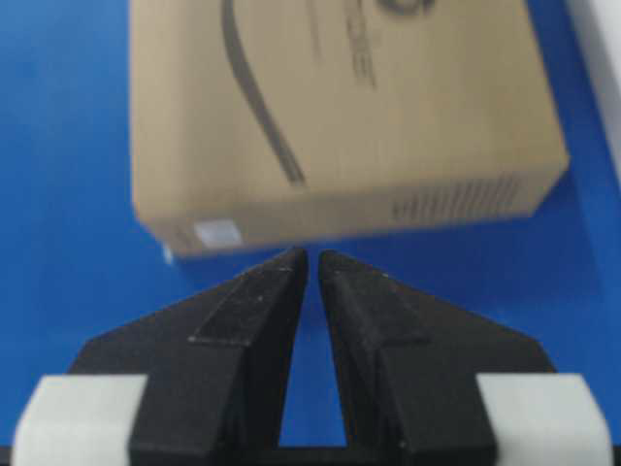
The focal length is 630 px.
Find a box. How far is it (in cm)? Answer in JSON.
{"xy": [340, 116], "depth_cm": 30.3}
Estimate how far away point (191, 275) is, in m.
0.353
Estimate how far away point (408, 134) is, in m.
0.298
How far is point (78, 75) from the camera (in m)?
0.397
